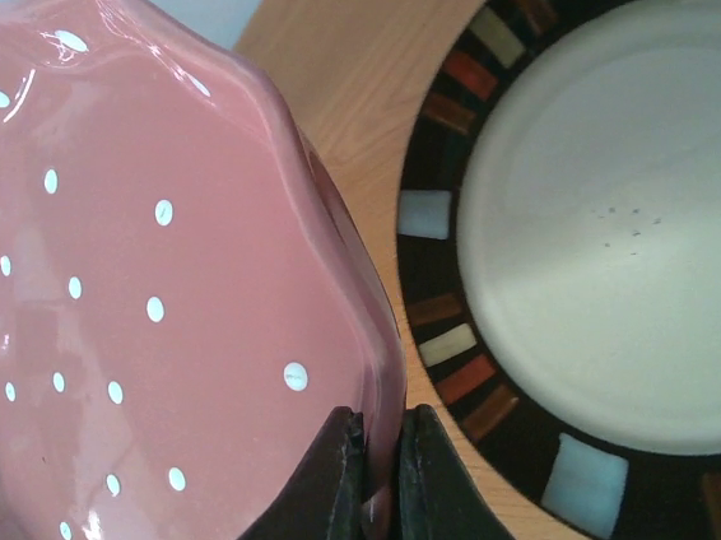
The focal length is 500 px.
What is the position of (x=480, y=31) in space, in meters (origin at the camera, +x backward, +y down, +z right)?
(-0.209, -0.103, 0.052)

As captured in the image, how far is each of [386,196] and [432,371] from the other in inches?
4.70

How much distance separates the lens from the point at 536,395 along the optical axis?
0.206 metres

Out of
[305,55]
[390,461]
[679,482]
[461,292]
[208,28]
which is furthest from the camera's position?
[208,28]

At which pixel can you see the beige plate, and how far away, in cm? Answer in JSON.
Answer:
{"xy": [632, 206], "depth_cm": 17.4}

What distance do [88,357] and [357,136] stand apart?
22.3 cm

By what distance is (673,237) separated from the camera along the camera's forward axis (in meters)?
0.164

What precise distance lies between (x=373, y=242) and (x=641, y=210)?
0.173 m

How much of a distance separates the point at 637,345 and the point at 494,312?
0.063m

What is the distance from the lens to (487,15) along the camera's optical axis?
0.206 m

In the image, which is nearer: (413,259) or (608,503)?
(608,503)

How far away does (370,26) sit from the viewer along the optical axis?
321 millimetres

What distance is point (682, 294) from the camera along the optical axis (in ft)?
0.535

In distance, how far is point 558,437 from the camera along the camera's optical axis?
7.68 inches

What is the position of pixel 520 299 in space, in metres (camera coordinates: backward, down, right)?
(-0.215, 0.013, 0.070)

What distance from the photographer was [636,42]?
16.0cm

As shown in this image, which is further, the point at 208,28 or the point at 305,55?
the point at 208,28

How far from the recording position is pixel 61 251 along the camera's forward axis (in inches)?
6.73
